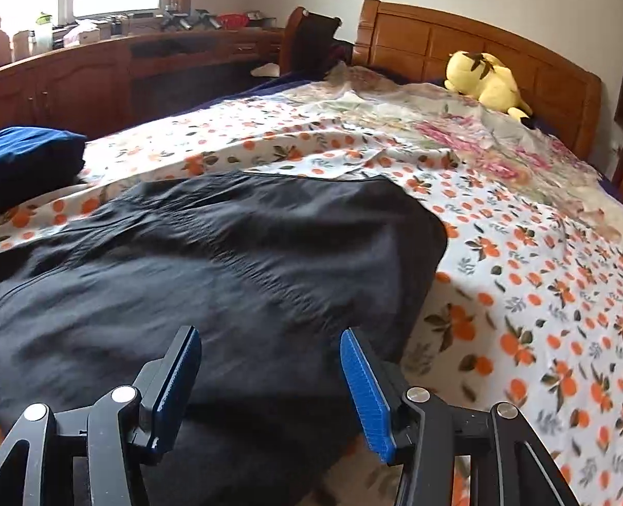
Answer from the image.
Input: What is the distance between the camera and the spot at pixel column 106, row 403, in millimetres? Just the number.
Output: 62
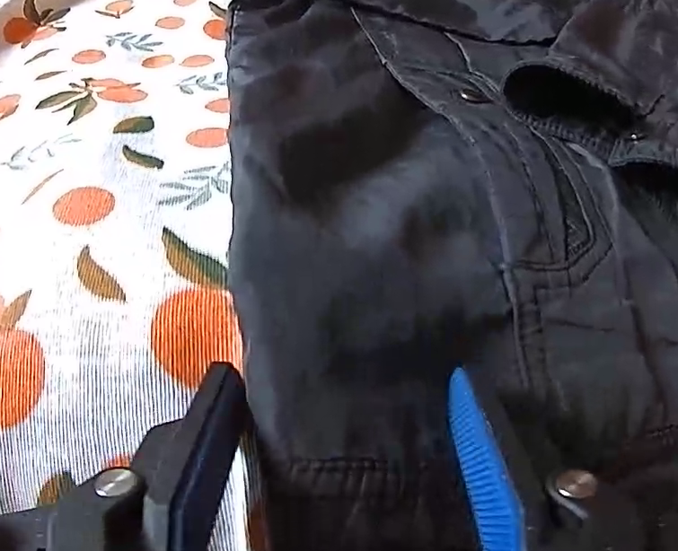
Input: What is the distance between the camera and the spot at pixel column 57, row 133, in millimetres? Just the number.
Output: 203
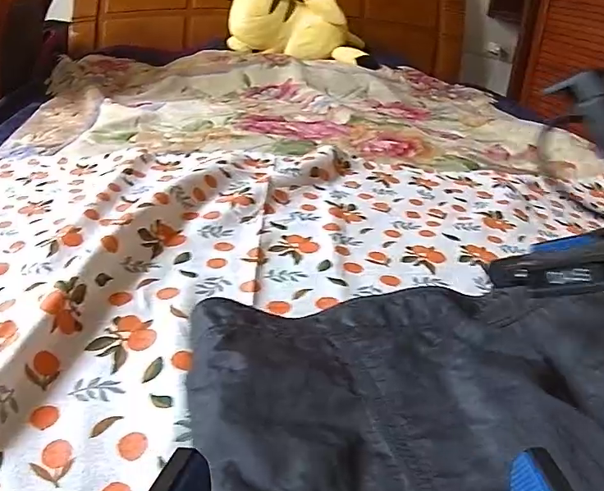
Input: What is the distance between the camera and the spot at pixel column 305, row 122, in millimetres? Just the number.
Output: 1046
